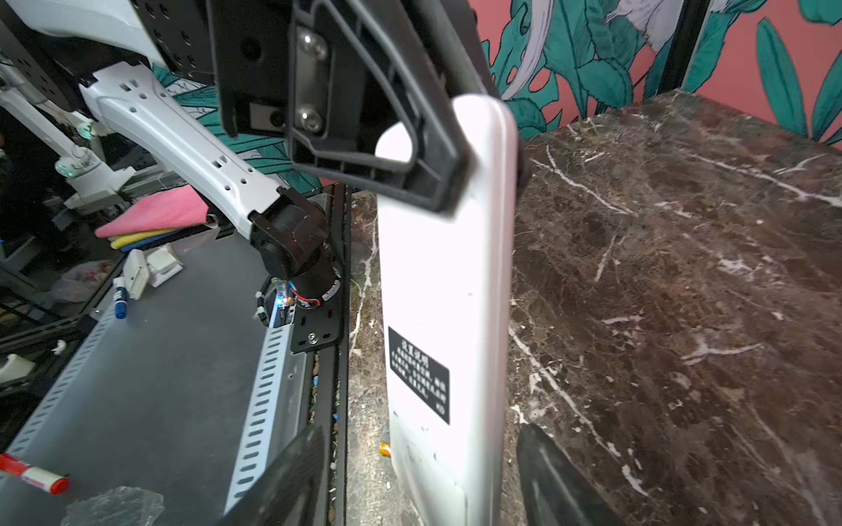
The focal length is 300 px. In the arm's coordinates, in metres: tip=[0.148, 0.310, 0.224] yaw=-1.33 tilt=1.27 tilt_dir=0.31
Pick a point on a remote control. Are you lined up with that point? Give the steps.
Remote control: pixel (447, 273)
Spot straight below the gripper: (419, 451)
Gap right in the image ≈ 0.018 m
Gap up in the image ≈ 0.024 m
Image right, in the arm's axes = (cos(yaw), sin(yaw)) = (cos(-1.33), sin(-1.33)) = (0.238, -0.971)
Image up, in the arm's axes = (-sin(yaw), cos(yaw)) = (0.971, 0.238)
Move = gap right · image right + gap up · image up = 0.018 · (0.238, -0.971) + 0.024 · (0.971, 0.238) = (0.028, -0.012) m
Goal = tip + move = (0.148, 0.310) + (0.028, -0.012) = (0.176, 0.298) m
Length of the move = √(0.028² + (-0.012)²) = 0.030 m
Lined up (within 0.02 m)? 0.030 ≥ 0.02, so no
